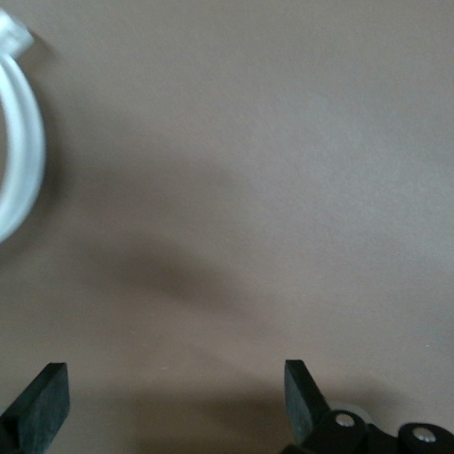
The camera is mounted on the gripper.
How far does the hand need to go straight ahead to be even with the white C-shaped strip?
(A) 77mm (B) 46mm
B
Lateral offset, tool tip to the white C-shaped strip?
(A) left: 98mm (B) right: 98mm
A
Homework: given the wrist camera view, must the robot's hand move up or down to point directly at the white C-shaped strip?
(A) up (B) down
A
